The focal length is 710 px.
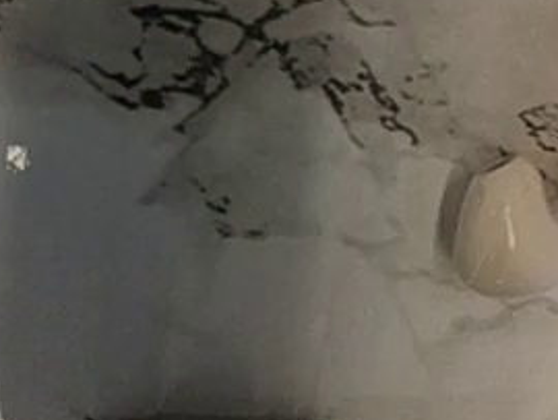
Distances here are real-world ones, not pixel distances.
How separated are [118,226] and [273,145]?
2.1 centimetres

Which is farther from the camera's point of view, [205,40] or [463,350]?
[463,350]

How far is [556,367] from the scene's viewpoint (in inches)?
4.40

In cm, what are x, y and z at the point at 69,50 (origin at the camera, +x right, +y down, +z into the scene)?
(-2.4, -1.8, 7.7)

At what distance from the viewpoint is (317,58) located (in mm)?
84

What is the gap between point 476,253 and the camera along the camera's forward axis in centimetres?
8.7

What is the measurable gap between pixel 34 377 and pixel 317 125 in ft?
0.165

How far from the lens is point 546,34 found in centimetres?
8.9

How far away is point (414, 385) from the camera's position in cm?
10.5

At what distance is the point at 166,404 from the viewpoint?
0.097 metres

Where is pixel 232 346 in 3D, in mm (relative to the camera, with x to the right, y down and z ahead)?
(-6, 19, 96)

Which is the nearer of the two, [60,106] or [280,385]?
[60,106]

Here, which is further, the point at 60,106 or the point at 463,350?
the point at 463,350

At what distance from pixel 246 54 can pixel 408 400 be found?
58 millimetres

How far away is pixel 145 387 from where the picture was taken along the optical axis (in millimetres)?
95

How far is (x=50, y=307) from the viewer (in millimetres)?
88

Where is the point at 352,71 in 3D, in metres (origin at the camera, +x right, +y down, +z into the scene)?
(0.009, -0.017, 0.085)

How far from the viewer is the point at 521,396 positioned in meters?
0.112

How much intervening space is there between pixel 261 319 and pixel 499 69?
0.149ft

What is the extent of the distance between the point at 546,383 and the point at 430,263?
36mm
